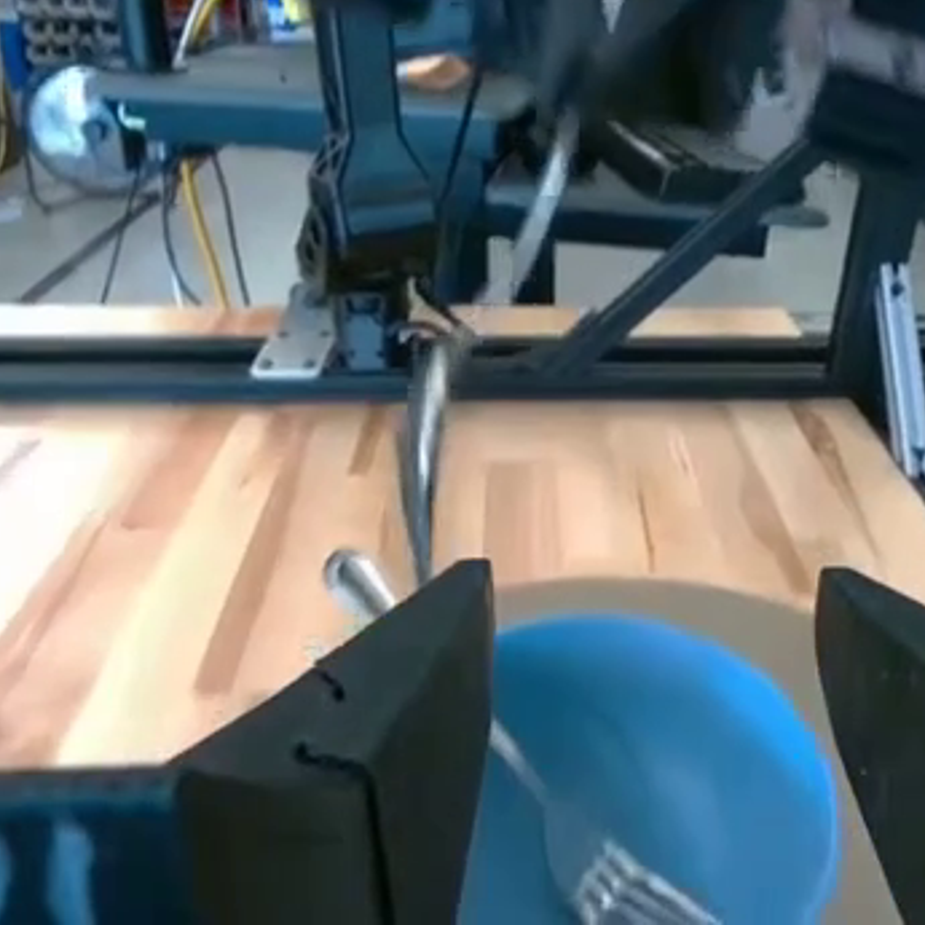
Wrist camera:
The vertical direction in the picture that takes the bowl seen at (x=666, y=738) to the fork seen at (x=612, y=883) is down.
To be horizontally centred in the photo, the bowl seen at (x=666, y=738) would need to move left.
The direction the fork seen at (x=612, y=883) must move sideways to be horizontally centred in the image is left.
